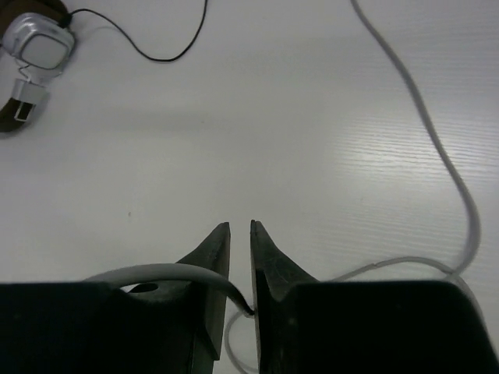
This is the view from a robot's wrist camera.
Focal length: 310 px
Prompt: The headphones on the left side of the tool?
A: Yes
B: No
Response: A

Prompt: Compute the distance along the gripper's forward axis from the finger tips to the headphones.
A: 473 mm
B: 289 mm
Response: B

